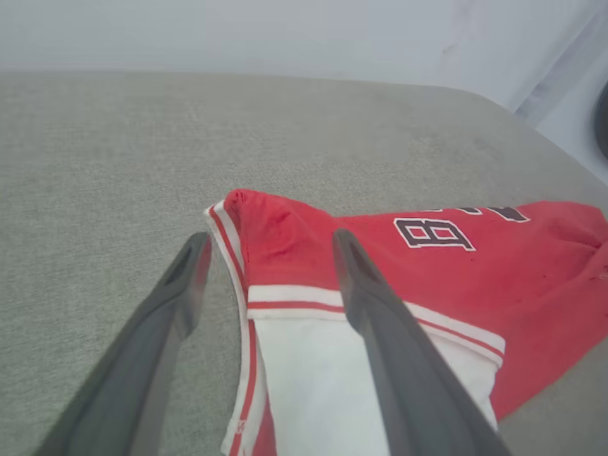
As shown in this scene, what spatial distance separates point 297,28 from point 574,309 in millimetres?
582

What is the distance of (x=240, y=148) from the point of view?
0.919 feet

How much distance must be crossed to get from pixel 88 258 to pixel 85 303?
0.029m

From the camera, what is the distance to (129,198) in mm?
212

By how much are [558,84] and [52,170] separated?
1.368 m

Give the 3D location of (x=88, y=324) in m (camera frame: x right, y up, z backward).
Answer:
(-0.114, -0.051, -0.157)

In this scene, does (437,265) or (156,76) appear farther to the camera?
(156,76)

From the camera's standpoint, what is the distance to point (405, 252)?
0.248 metres

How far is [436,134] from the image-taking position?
1.343ft

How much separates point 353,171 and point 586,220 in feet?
0.853

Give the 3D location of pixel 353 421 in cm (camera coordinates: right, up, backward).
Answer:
(2.4, -9.4, -15.4)

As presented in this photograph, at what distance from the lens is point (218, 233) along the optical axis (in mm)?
211

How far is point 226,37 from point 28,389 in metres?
0.563

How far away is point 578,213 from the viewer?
13.36 inches

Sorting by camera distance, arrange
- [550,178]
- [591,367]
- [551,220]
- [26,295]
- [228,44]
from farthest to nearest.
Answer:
[228,44] → [550,178] → [551,220] → [591,367] → [26,295]

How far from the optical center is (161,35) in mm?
475

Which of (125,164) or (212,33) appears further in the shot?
(212,33)

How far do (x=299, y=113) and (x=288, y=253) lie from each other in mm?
217

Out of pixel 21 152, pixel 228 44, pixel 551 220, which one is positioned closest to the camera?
pixel 21 152

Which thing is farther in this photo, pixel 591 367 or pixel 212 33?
pixel 212 33

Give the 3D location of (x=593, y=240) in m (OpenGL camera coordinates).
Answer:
(0.297, -0.013, -0.325)

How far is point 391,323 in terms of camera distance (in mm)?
73

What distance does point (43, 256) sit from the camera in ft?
0.558
